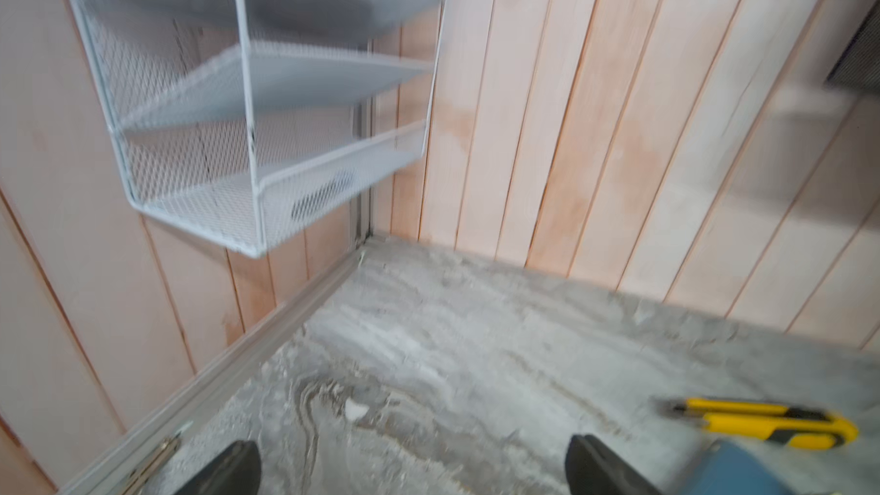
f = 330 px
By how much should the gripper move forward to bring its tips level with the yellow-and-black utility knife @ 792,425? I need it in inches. 4.9 in
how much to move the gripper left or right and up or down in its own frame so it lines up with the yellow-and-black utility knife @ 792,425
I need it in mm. right: 320 mm, down: 149 mm
